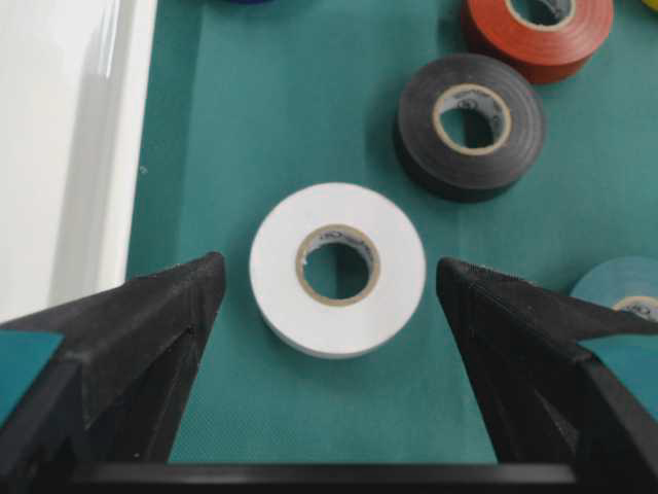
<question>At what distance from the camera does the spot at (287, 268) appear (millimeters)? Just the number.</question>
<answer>277</answer>
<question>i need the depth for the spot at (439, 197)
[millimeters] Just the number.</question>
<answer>309</answer>
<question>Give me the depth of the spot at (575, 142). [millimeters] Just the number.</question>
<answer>324</answer>
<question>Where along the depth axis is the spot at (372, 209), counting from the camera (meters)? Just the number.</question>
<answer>0.287</answer>
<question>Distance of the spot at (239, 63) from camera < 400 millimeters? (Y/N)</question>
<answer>Y</answer>
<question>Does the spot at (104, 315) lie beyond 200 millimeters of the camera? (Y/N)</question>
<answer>N</answer>
